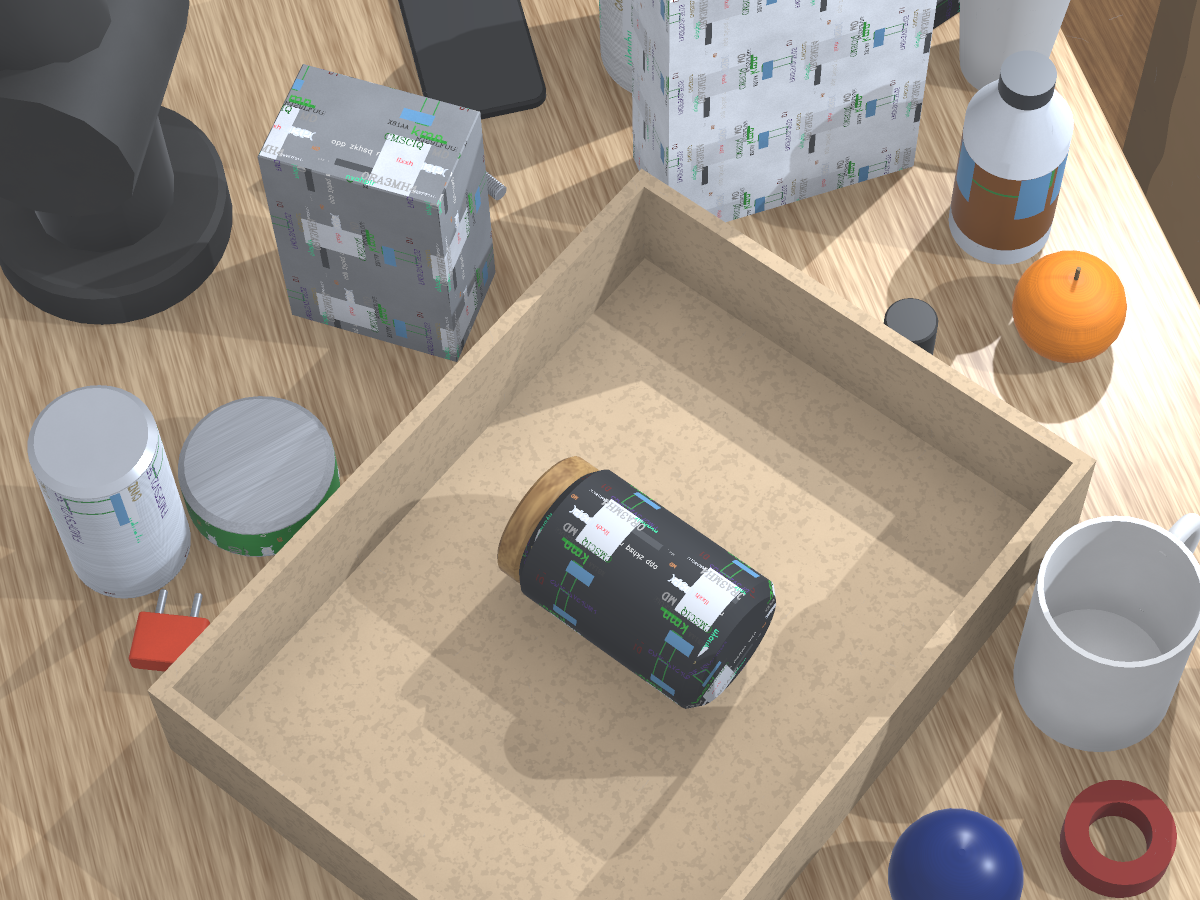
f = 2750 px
would the can at (256, 473) be more than 4 cm across -> yes
